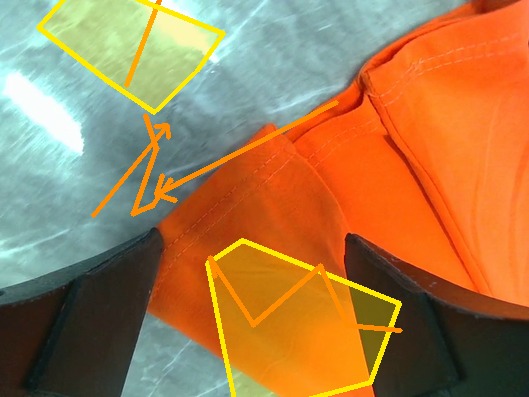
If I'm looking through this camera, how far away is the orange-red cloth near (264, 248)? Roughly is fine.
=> 6 inches
